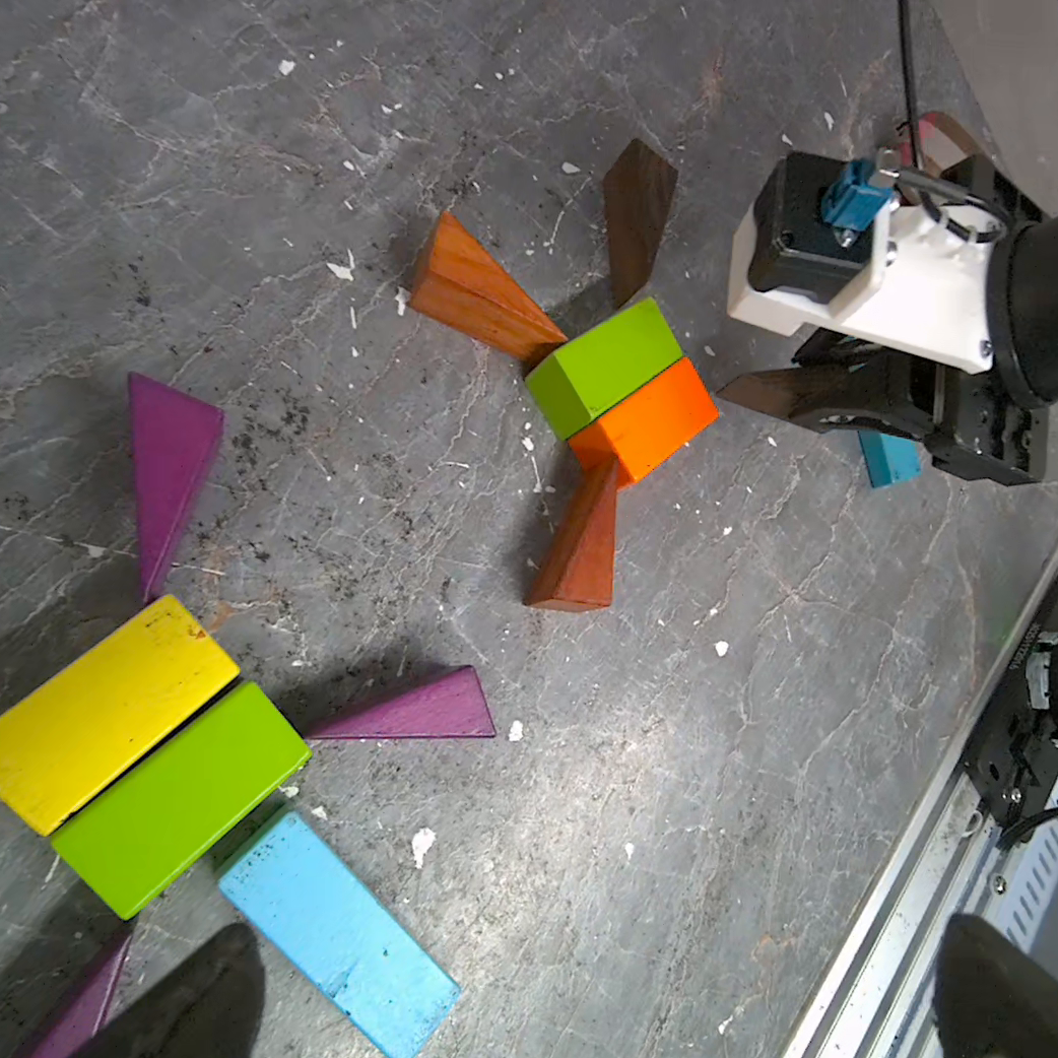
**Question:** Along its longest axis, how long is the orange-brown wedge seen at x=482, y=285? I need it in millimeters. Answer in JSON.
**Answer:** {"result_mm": 62}

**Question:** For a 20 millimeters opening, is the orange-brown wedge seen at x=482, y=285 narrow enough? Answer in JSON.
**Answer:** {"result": false}

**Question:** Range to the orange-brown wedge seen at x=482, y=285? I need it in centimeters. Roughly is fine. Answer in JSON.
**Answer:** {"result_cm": 26}

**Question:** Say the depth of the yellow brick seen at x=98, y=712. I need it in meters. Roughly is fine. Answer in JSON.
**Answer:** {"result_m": 0.18}

